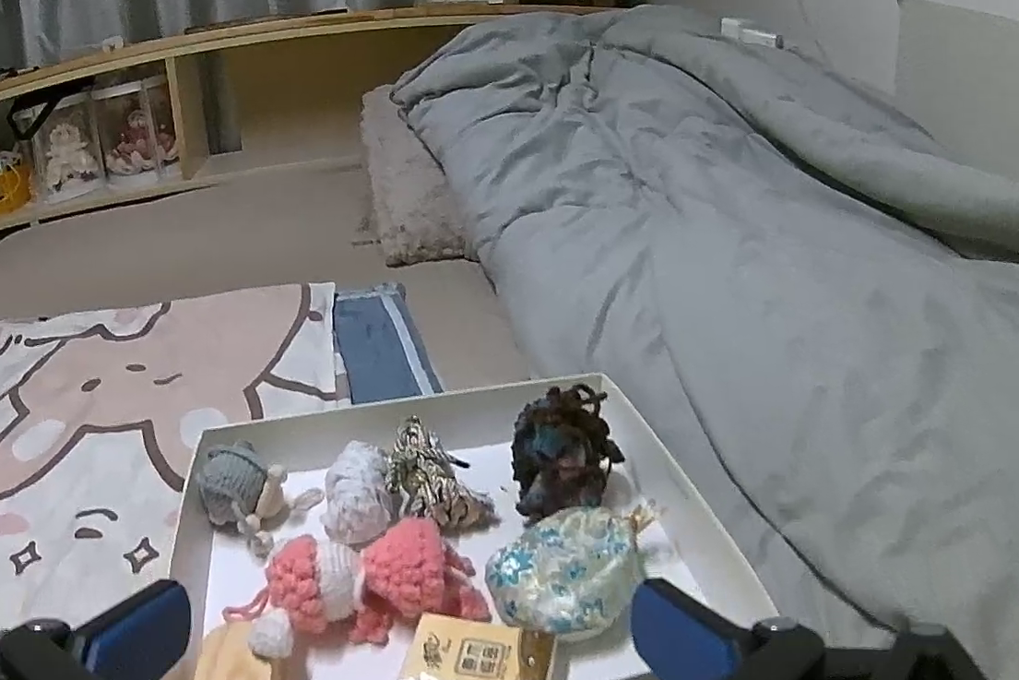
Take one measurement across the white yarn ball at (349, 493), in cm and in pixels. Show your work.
Real size ≈ 4.4 cm
Edge pixels: (324, 492), (391, 497)
Size in pixels = √((391 − 324)² + (497 − 492)²) = 67 px
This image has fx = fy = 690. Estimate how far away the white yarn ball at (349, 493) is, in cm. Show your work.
Depth = focal length × real size ÷ size in pixels = 690 × 4.4 ÷ 67 = 45.3 cm
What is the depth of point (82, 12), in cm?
124.0
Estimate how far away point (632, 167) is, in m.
0.72
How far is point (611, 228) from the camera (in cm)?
64.9
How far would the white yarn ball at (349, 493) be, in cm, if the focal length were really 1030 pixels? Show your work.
Depth = focal length × real size ÷ size in pixels = 1030 × 4.4 ÷ 67 = 67.6 cm
